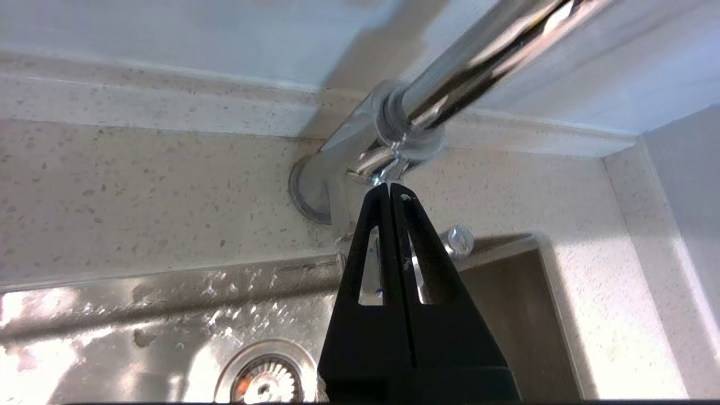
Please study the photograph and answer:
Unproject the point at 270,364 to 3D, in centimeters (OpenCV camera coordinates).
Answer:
(-10.6, 18.3, 42.6)

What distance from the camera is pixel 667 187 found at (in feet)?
1.42

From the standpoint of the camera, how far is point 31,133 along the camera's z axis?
233 mm

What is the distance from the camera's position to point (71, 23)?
0.647 feet

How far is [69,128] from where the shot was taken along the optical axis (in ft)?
0.80

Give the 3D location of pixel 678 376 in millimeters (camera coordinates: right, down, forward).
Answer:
(367, 194, 419)

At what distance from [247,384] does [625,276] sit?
18.33 inches

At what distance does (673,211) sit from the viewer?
1.409 ft

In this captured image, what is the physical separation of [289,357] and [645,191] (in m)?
0.48

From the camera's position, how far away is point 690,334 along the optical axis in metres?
0.42

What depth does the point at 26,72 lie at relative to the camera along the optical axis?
0.694 feet

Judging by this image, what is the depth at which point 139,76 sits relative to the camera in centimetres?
23.4

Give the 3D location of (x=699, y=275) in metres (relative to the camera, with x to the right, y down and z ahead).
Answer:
(0.384, 0.077, 0.412)

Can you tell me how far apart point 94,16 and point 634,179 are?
0.56 m

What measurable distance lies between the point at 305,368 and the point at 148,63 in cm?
36.1

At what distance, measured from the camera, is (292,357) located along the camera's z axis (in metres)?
0.44

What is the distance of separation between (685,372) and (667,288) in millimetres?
94
